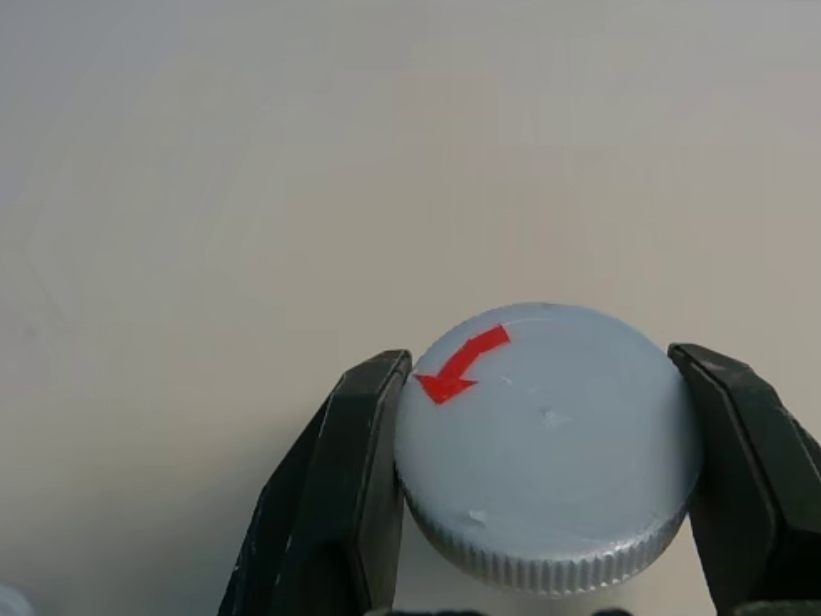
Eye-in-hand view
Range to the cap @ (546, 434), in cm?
The depth is 10.5 cm.
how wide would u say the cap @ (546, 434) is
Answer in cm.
About 4.9 cm across.
